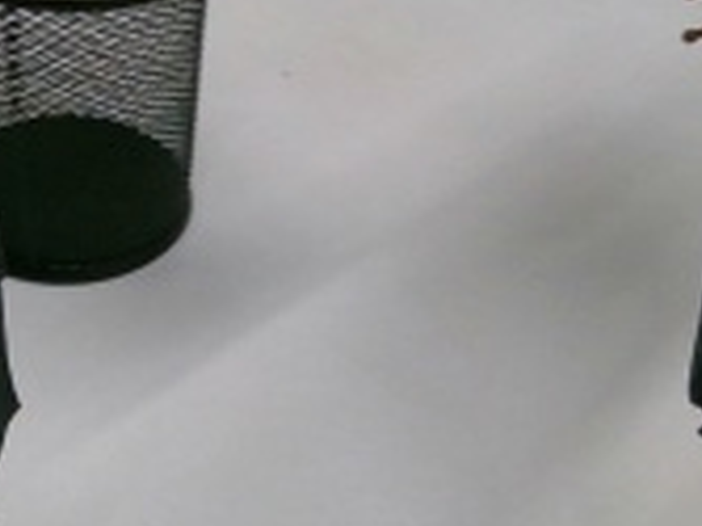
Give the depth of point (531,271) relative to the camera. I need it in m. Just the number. 0.323
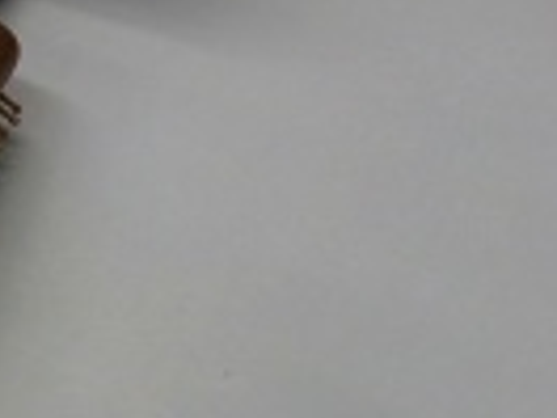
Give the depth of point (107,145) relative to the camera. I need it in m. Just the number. 0.273
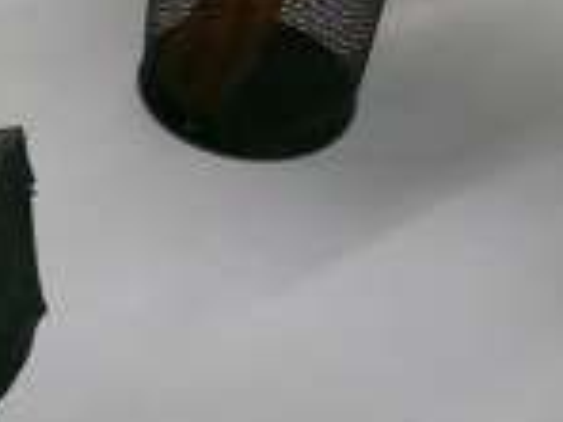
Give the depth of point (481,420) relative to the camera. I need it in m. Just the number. 0.231
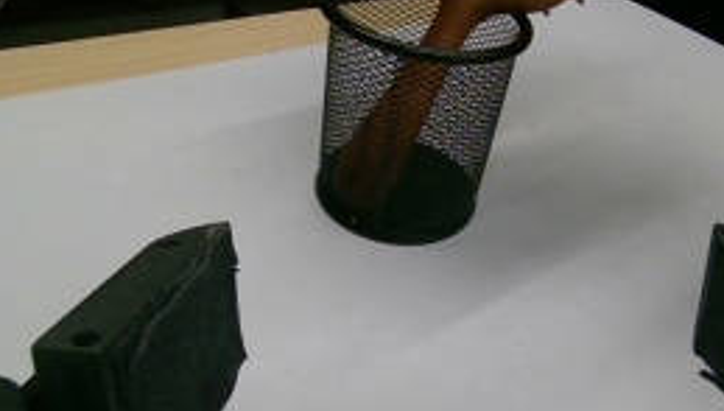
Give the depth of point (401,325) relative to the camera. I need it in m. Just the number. 0.250
